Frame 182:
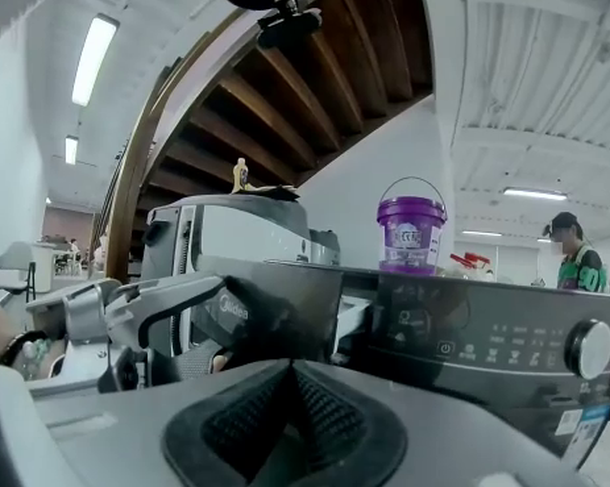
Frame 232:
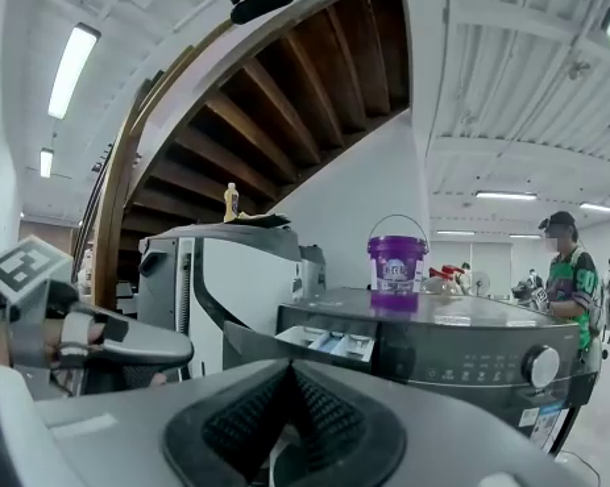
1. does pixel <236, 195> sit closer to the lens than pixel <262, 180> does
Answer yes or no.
yes
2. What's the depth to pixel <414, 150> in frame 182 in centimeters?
154.0
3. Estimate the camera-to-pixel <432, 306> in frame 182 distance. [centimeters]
19.4
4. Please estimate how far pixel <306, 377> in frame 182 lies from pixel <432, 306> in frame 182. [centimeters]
17.7
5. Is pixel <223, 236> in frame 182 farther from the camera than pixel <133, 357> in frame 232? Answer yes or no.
yes
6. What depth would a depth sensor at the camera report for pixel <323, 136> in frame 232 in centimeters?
166.0
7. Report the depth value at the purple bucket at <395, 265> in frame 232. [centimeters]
48.7
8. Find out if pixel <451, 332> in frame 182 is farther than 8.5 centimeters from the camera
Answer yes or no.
yes
